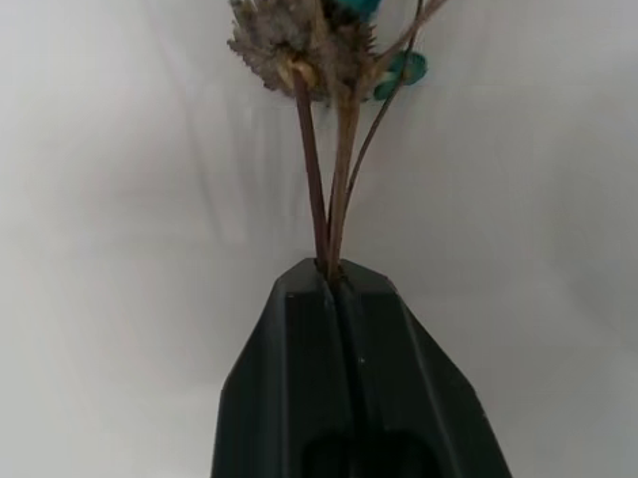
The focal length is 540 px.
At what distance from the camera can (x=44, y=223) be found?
0.120 metres

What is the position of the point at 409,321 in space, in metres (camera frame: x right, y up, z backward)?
(0.013, -0.012, -0.077)

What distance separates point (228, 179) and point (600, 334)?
0.087 metres

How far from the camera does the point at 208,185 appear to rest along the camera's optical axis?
11.9 centimetres

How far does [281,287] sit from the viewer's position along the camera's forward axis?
0.272 ft

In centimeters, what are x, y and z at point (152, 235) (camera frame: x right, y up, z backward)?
(-3.8, 0.1, -11.9)

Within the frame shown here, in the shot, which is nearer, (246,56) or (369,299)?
(369,299)

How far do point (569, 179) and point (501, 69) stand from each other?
0.027 meters

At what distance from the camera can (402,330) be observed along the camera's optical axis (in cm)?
7.5

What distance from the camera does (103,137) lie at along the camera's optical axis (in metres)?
0.120

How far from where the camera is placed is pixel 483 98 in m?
0.115

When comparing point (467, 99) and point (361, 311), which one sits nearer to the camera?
point (361, 311)

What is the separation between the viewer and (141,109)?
119 millimetres

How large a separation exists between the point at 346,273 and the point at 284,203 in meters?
0.033

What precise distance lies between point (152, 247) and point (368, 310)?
0.061 meters

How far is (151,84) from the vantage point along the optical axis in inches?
4.70

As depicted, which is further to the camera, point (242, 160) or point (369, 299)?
point (242, 160)

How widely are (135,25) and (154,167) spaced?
3.3 cm

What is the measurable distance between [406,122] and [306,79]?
1.04 inches

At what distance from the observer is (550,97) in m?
0.116

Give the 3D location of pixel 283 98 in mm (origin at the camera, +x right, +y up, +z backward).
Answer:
(-8, 31, -118)
